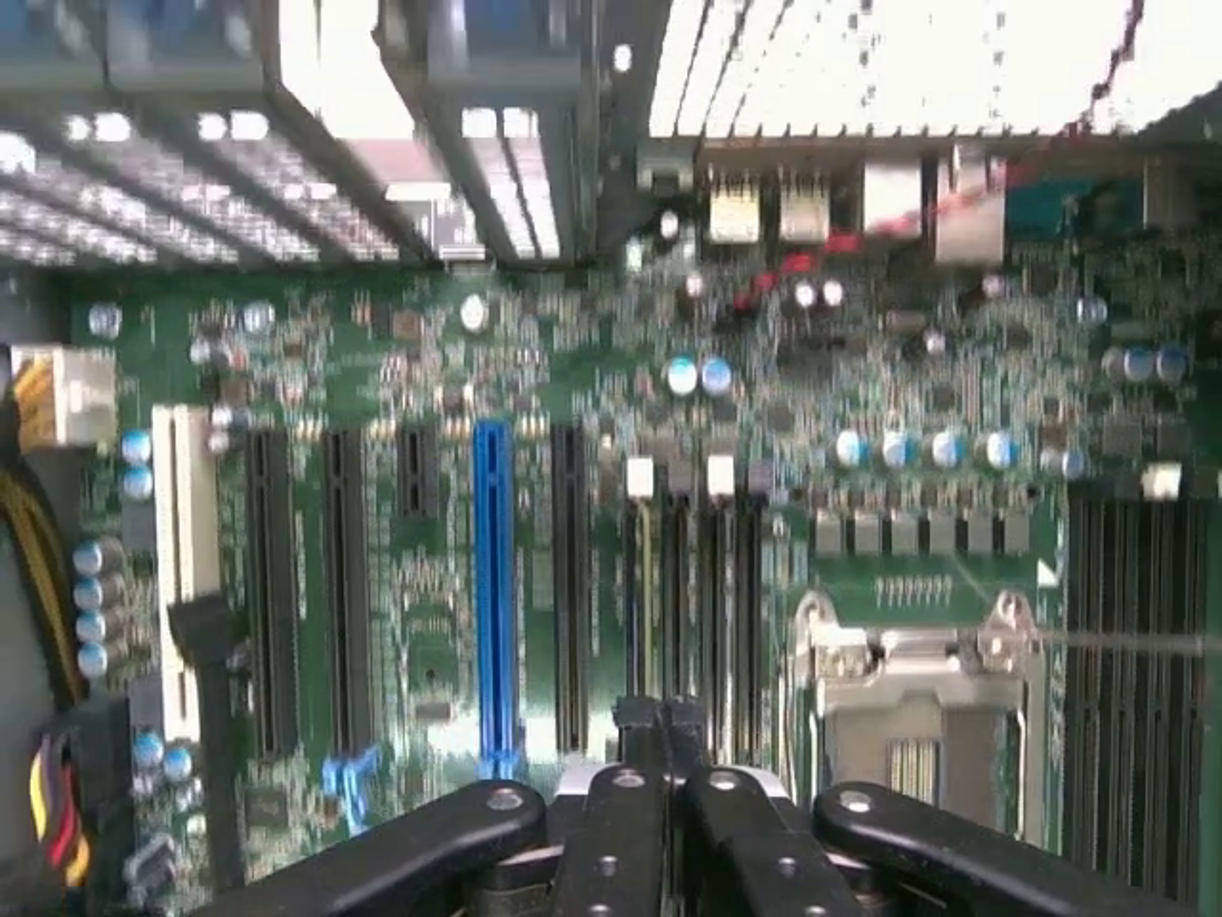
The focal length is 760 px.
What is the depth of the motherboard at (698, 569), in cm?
20.8
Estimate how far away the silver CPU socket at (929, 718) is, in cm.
21.9
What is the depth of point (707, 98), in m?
0.15
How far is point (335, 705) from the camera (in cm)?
20.4
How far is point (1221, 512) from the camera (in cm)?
20.9
